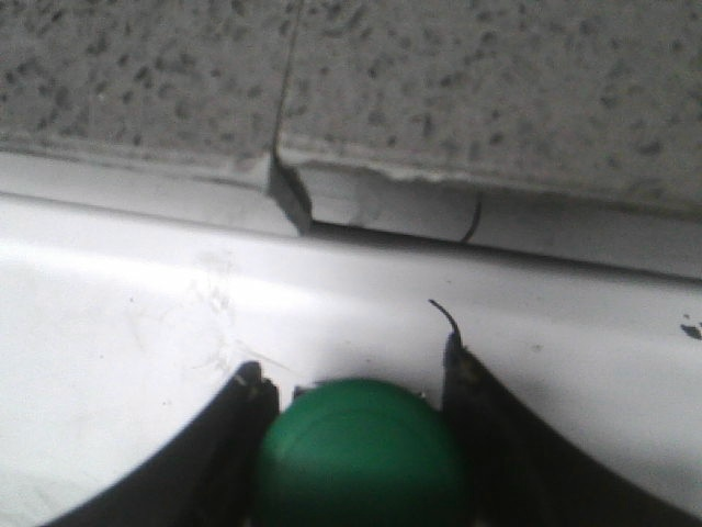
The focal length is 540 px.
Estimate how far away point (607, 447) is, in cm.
16.1
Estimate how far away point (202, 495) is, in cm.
6.8
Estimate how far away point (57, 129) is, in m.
0.09
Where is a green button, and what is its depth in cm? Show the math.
Position in the image: (359, 452)
Edge pixels: (260, 453), (459, 453)
Size in pixels = 459 - 260 = 199 px
Physical size: about 3.3 cm
Depth = focal length * physical size / size in pixels = 540 * 3.3 / 199 = 9.0 cm
